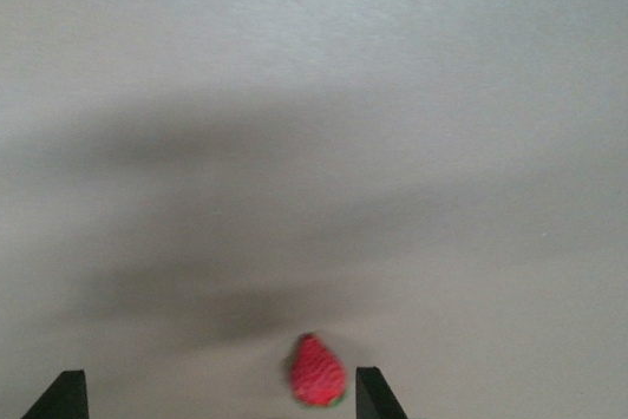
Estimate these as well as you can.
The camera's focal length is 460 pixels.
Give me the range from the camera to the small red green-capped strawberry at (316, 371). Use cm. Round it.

It's about 24cm away.

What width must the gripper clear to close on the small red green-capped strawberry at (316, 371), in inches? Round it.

I'd put it at 1in.

